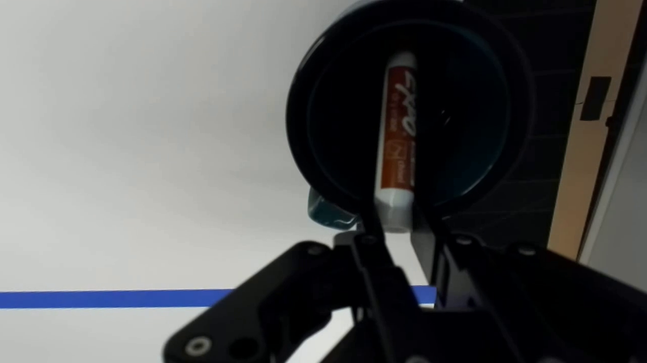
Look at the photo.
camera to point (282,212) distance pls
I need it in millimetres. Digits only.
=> 295
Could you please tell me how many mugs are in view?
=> There is one mug in view.
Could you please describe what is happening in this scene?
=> A black gripper is holding an Expo marker with a white body and a reddish-orange label over a dark mug. The mug sits on a white surface that has a blue stripe running across it.
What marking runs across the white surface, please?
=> A straight blue stripe
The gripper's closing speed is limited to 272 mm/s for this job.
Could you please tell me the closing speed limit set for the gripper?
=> The gripper's closing speed is limited to 272 mm/s.
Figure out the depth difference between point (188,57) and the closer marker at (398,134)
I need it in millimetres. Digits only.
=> 63
